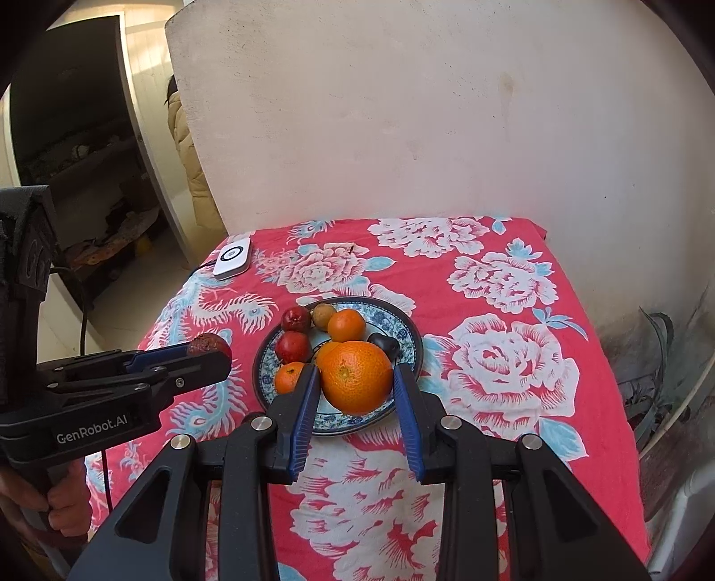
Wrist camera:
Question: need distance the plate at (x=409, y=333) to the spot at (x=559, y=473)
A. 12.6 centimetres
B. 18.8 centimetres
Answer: B. 18.8 centimetres

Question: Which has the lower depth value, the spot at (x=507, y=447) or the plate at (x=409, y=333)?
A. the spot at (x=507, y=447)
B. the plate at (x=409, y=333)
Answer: A. the spot at (x=507, y=447)

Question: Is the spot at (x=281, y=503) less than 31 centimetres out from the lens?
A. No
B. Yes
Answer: B. Yes

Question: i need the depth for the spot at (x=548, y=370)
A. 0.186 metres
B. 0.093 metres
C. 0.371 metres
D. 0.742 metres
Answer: A. 0.186 metres

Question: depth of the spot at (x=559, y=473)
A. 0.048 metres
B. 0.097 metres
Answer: A. 0.048 metres

